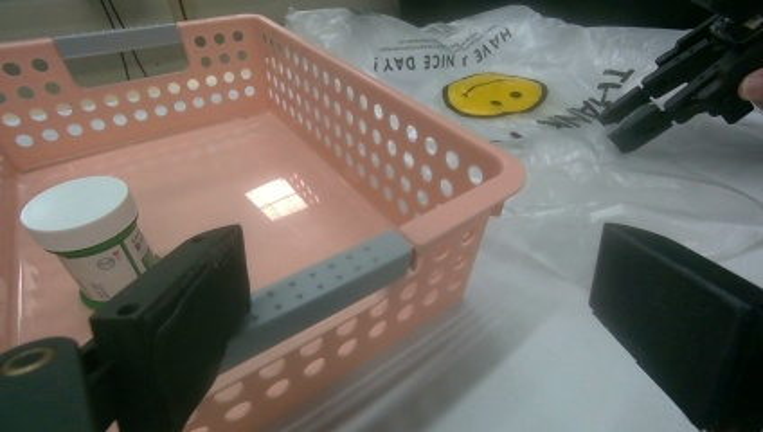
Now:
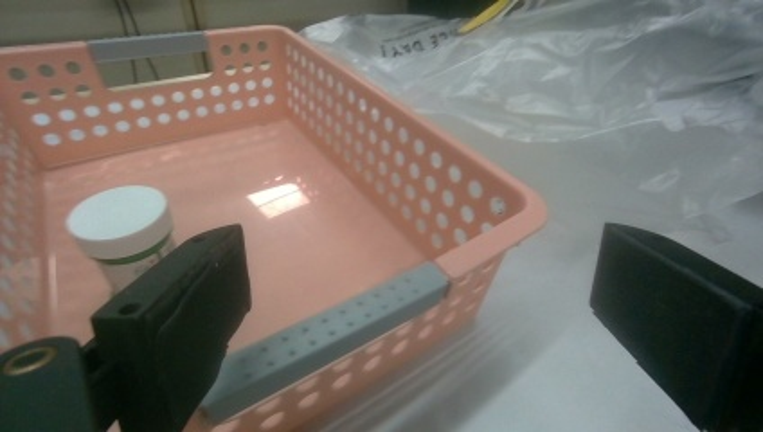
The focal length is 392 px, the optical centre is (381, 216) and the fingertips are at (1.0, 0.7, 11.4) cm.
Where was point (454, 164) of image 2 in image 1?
[429, 135]
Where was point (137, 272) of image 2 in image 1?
[100, 266]
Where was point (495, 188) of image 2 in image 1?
[471, 155]
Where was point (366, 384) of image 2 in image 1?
[344, 371]
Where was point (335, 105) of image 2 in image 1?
[312, 89]
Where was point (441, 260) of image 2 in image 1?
[406, 227]
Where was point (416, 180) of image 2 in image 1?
[394, 158]
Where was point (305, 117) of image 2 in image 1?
[285, 107]
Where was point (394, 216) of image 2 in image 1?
[377, 199]
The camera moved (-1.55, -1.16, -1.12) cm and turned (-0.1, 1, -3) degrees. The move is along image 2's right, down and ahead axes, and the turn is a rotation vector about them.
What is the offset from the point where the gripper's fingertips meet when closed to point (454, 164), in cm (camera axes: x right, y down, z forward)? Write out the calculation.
Match in image 1: (429, 135)
Lens distortion: small
With the camera's turn undone = (429, 135) rotated by (0.1, -1, 3) degrees = (426, 137)
Shift in x = 426 - 454 = -28 px
Pixels from centre = 426 - 381 = 45 px
Depth = (focal length * move right - pixels from centre * move ahead) / shift = (392 * (-1.55) - 45 * (-1.12)) / (-28) = (-607.6 - (-50.4)) / (-28) = -557.2 / (-28) = 19.9 cm
Right of the camera = (x - centre x) * depth / focal length = (454 - 381) * 19.9 / 392 = 3.7 cm
Down from the camera = (y - centre y) * depth / focal length = (164 - 216) * 19.9 / 392 = -2.6 cm
From the fingertips = (right, down, depth) - fingertips = (3.7, -2.6, 19.9) - (1.0, 0.7, 11.4) = (2.7, -3.3, 8.5) cm
Is that point where the fingertips would close? no
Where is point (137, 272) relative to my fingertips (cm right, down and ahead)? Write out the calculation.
Match in image 1: (100, 266)
Lens distortion: small
With the camera's turn undone = (100, 266) rotated by (0.1, -1, 3) degrees = (87, 251)
Shift in x = 87 - 137 = -50 px
Pixels from centre = 87 - 381 = -294 px
Depth = (focal length * move right - pixels from centre * move ahead) / shift = (392 * (-1.55) - (-294) * (-1.12)) / (-50) = (-607.6 - 329.28) / (-50) = -936.88 / (-50) = 18.7 cm
Right of the camera: about -11.8 cm
Down from the camera: about 2.7 cm
From the fingertips = (right, down, depth) - fingertips = (-11.8, 2.7, 18.7) - (1.0, 0.7, 11.4) = (-12.8, 2.0, 7.3) cm
Is that point where the fingertips would close? no
